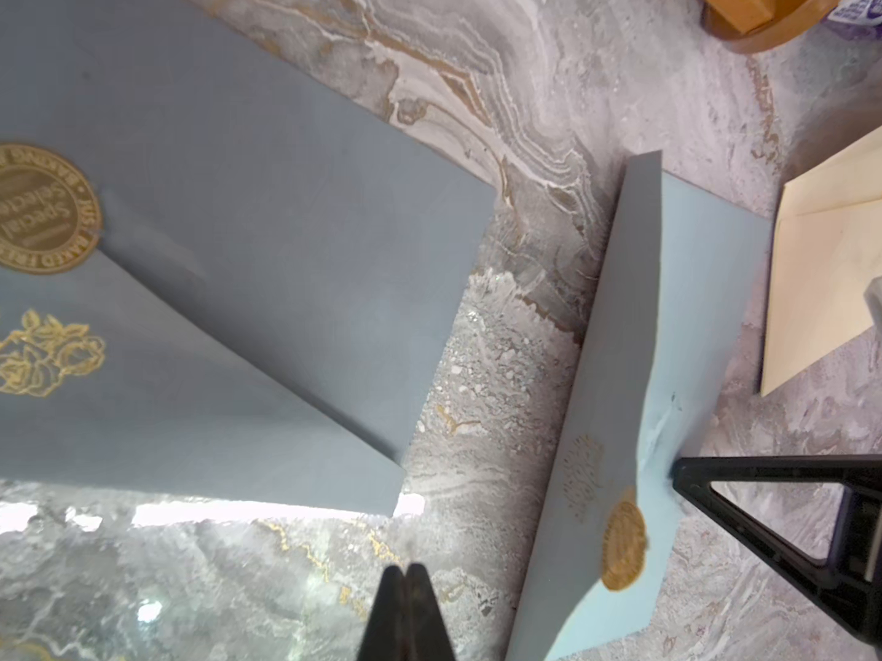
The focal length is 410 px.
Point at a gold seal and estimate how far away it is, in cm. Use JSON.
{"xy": [26, 213], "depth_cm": 8.7}
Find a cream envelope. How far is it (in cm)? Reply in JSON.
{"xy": [862, 223], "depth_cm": 24.1}
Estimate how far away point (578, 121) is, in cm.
14.4
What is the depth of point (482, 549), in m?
0.17
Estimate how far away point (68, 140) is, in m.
0.09
